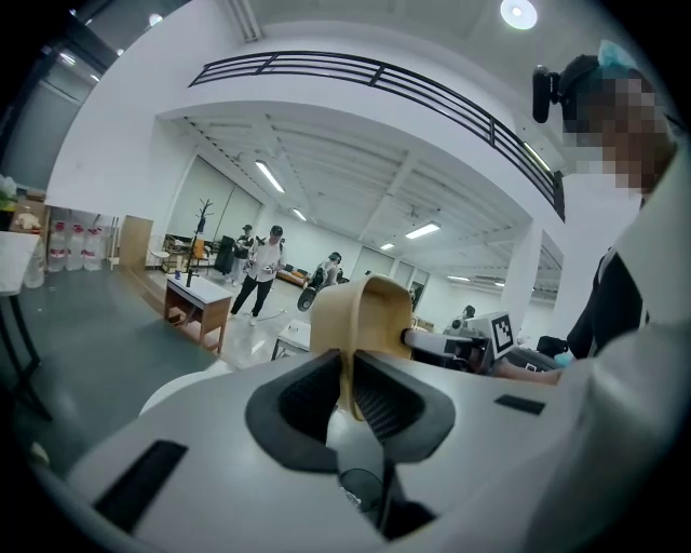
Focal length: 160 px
the point at (x=201, y=311) depth value: 4.4 feet
the point at (x=241, y=172) z-depth: 12.3 feet
depth of the point at (x=380, y=221): 13.3 feet
camera depth of the point at (x=385, y=199): 8.4 feet
